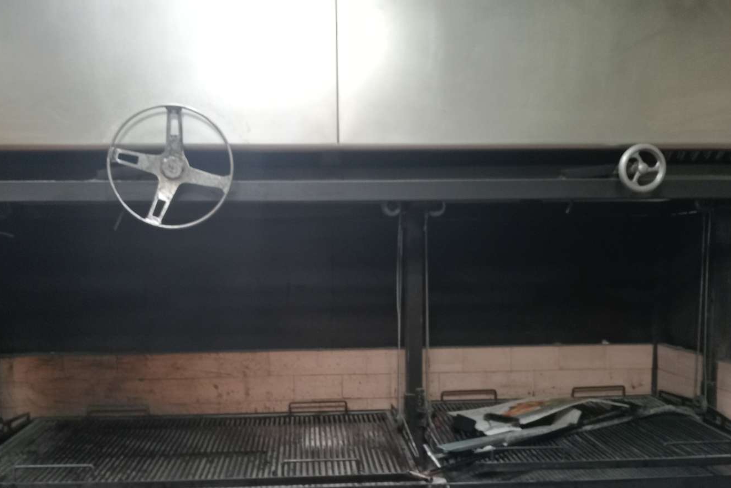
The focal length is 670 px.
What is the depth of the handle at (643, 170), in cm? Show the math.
Edges: (641, 143), (641, 194)
True span ≈ 19.2 cm
Apparent span = 194 − 143 = 51 px
Distance from the camera = focal length × true span / apparent span = 670 × 19.2 / 51 = 252.2 cm
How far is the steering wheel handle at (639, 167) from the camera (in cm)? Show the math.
Edges: (641, 143), (641, 194)
True span ≈ 19.3 cm
Apparent span = 194 − 143 = 51 px
Distance from the camera = focal length × true span / apparent span = 670 × 19.3 / 51 = 253.5 cm
